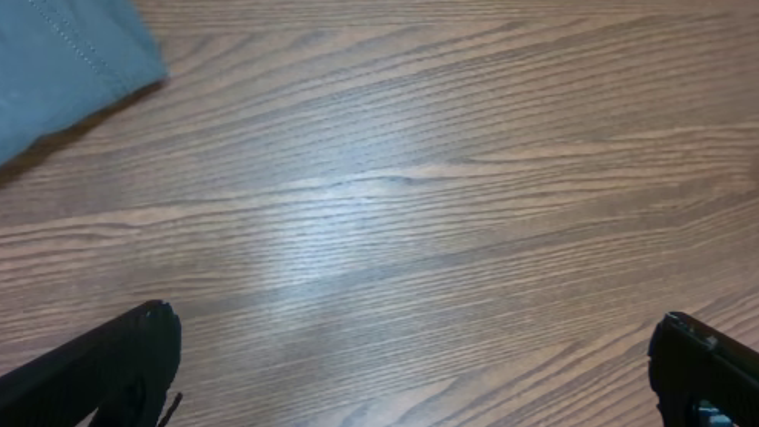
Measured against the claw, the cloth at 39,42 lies left.
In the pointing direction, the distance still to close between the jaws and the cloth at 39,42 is 21 centimeters.
